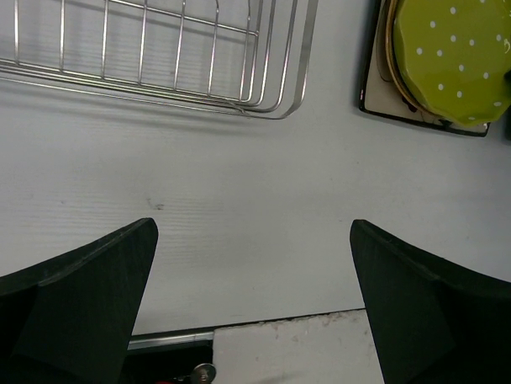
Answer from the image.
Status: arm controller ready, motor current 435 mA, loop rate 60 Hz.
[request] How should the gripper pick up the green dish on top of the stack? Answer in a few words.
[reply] Gently, by its rim.
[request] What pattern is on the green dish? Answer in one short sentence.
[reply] It has small white polka dots.
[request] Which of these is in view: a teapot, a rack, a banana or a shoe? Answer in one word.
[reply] Rack
[request] How far to the side of the end effector does the square plate located at (376,93) lie? Use millimeters.
[reply] 127 mm right.
[request] How far ahead along the tool axis is the square plate located at (376,93) from the TCP? Use millimeters.
[reply] 229 mm.
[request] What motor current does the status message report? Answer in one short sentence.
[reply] The motor current is 435 mA.
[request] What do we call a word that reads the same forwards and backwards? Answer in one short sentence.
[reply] It is called a palindrome.
